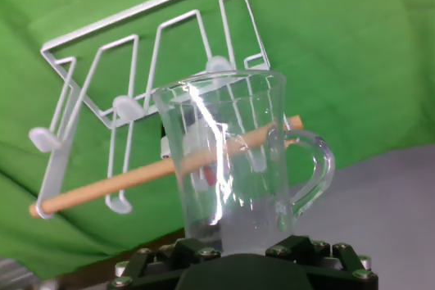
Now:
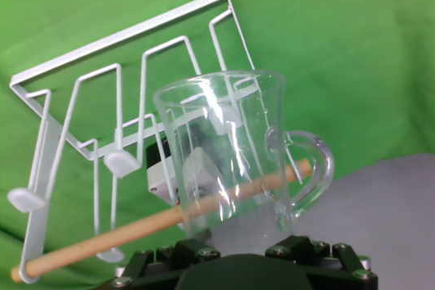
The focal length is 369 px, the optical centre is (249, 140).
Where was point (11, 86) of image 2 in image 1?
[42, 52]
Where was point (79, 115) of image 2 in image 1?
[101, 84]
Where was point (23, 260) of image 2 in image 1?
[40, 198]
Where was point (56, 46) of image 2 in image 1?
[81, 16]
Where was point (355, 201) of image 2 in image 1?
[366, 192]
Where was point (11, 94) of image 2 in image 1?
[41, 60]
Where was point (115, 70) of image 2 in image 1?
[132, 41]
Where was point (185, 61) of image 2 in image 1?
[196, 36]
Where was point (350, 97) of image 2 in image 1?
[358, 81]
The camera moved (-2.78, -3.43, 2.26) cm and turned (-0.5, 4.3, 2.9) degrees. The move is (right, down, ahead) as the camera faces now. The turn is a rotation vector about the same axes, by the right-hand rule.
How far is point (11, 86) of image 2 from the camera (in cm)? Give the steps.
In image 1: (42, 52)
Lens distortion: small
Without the rotation = (42, 52) rotated by (0.5, -4.3, -2.9) degrees = (-1, 56)
Parallax in y = 56 - 86 = -30 px
Pixels from centre = 56 - 140 = -84 px
Depth = (focal length * move down - pixels from centre * move ahead) / parallax = (369 * (-3.43) - (-84) * 2.26) / (-30) = (-1265.67 - (-189.84)) / (-30) = -1075.83 / (-30) = 35.9 cm
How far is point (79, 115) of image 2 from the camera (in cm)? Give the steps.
In image 1: (101, 84)
Lens distortion: small
Without the rotation = (101, 84) rotated by (0.5, -4.3, -2.9) degrees = (65, 87)
Parallax in y = 87 - 115 = -28 px
Pixels from centre = 87 - 140 = -53 px
Depth = (focal length * move down - pixels from centre * move ahead) / parallax = (369 * (-3.43) - (-53) * 2.26) / (-28) = (-1265.67 - (-119.78)) / (-28) = -1145.89 / (-28) = 40.9 cm
